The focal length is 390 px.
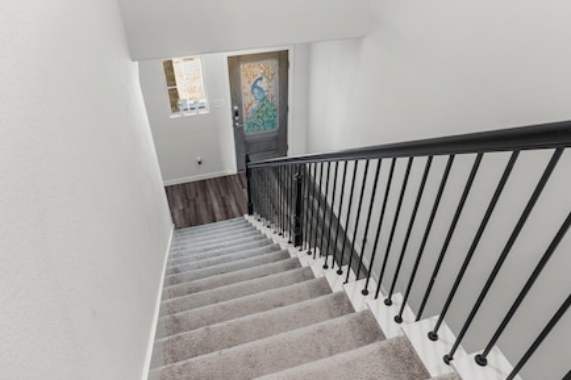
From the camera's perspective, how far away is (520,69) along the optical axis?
170cm

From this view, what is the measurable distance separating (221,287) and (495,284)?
1662 mm

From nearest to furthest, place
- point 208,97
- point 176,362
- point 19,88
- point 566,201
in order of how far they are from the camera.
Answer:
point 19,88 → point 566,201 → point 176,362 → point 208,97

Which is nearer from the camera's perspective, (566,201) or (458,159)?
(566,201)

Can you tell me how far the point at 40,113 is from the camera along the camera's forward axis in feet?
2.90

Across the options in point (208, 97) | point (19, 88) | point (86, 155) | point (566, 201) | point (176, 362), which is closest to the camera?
point (19, 88)

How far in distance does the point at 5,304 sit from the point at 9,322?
3 cm

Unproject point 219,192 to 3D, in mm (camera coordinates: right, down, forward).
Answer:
(-994, 41, 5801)

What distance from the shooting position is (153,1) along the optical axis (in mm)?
2718

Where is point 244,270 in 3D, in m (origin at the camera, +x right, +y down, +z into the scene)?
(-0.32, 0.62, 3.02)

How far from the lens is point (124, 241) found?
5.33 feet

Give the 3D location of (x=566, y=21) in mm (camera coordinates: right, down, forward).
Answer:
(1048, -628, 1462)

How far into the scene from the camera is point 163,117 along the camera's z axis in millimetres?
5184

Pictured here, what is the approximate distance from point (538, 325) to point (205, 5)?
2815 mm

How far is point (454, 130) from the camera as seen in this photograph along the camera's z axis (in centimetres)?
217

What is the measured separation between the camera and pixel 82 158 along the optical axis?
3.88ft

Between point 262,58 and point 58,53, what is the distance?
14.4ft

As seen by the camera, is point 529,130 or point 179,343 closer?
point 529,130

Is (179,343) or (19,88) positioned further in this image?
(179,343)

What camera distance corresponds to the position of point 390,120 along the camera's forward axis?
2.97 metres

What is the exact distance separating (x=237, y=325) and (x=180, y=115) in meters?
3.90

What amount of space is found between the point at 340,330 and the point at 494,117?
124 centimetres

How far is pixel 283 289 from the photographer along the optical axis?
2.31m
